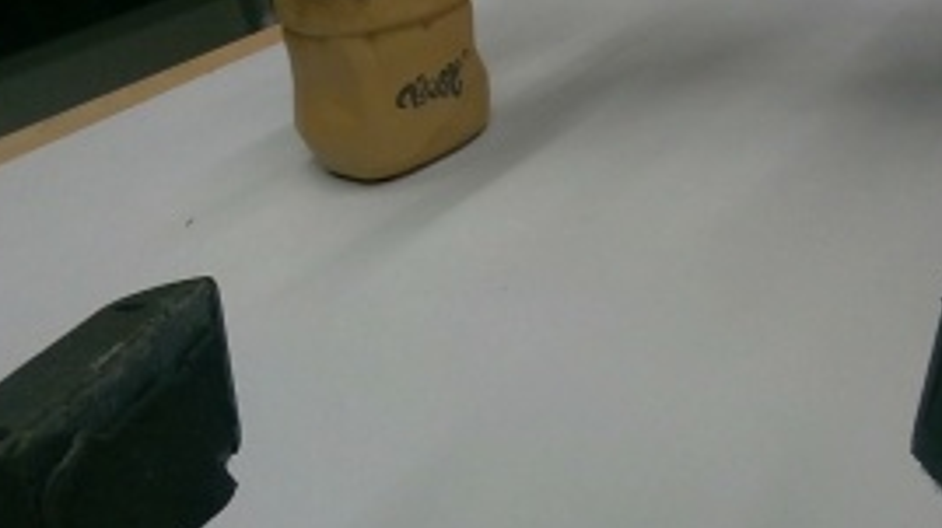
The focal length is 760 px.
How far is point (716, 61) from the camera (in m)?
0.375
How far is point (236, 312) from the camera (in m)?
0.259
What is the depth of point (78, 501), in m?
0.068
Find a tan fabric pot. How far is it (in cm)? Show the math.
Location: (383, 57)
Edge pixels: (295, 80), (474, 48)
Size in the image = √((474 - 295)² + (80 - 48)²) = 182 px
Actual size ≈ 7.3 cm
Depth = focal length · actual size / size in the image = 760 · 7.3 / 182 = 30.5 cm
